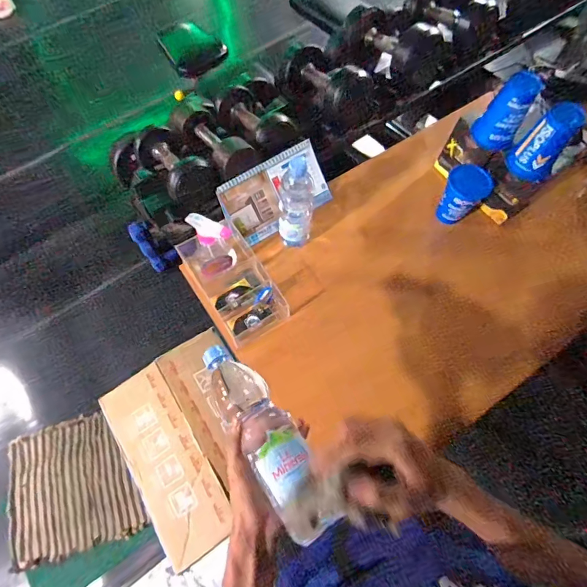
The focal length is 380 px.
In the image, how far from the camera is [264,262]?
84.9 cm

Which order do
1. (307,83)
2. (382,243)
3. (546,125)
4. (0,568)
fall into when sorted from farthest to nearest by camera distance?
(0,568) → (307,83) → (382,243) → (546,125)

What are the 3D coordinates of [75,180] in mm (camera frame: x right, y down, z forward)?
(-1284, -664, 2218)

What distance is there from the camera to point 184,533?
2.226 ft

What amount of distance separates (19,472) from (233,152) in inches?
58.52

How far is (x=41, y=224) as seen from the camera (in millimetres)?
1999

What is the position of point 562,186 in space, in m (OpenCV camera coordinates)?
(0.736, -0.293, 1.075)

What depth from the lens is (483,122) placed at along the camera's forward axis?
2.586ft

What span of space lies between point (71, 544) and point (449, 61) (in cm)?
203.2

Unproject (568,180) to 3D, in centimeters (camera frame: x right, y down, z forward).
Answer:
(74.8, -30.8, 106.9)

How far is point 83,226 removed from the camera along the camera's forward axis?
6.646 ft

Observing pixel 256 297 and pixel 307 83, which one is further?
pixel 307 83

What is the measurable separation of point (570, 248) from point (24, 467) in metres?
1.92

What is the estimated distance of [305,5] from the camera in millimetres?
2294

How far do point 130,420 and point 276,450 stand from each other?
49.2 centimetres

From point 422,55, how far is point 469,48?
0.726ft

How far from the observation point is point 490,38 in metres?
1.09

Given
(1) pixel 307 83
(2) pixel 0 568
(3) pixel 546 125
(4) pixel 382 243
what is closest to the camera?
(3) pixel 546 125

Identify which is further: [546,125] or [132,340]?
[132,340]

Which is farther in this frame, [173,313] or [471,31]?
[173,313]

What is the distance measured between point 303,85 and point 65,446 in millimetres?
1543

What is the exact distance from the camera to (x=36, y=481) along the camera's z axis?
1428mm

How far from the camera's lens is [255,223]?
2.829 ft
